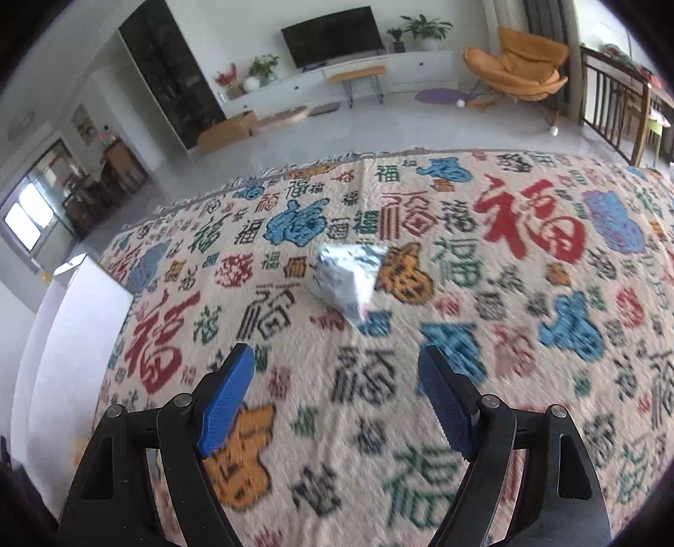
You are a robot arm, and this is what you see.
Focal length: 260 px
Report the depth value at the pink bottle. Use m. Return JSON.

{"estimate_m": null}

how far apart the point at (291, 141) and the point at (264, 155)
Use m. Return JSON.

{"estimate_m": 0.23}

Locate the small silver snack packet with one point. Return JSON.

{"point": [348, 282]}

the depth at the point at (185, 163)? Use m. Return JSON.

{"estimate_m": 2.51}

